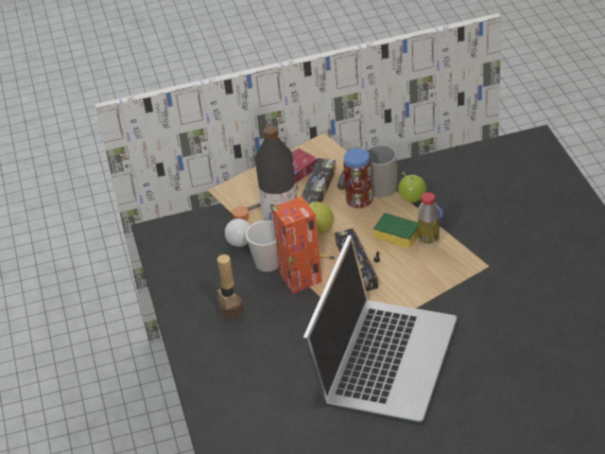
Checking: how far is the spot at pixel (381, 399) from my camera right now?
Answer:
2.78 m.
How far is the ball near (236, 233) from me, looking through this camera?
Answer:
3.15 m.
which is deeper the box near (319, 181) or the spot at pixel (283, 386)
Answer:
The box near (319, 181).
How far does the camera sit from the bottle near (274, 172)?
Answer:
3.04 m.
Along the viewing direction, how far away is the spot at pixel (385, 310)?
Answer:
2.98 m.
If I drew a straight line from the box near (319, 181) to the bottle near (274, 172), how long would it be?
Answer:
0.28 m.
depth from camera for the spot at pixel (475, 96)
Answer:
3.79 m.
